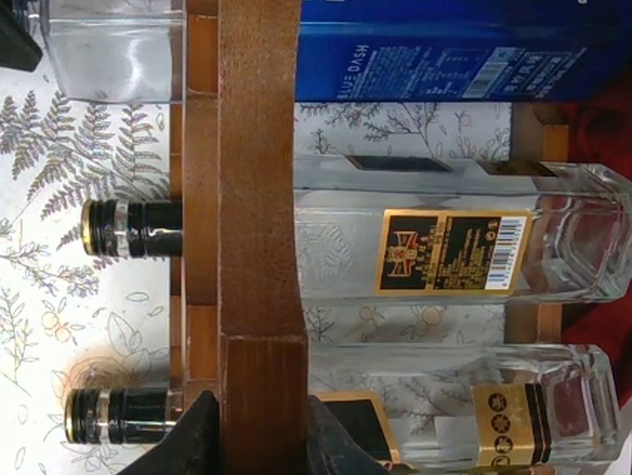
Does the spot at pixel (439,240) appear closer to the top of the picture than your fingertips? yes
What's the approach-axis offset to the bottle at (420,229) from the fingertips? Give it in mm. 147 millimetres
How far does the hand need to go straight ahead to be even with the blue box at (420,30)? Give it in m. 0.207 metres
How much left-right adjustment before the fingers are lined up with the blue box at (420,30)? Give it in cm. right 7.2 centimetres
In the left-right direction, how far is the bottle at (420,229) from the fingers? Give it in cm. right 7.5 centimetres
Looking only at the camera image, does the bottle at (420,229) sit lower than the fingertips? no
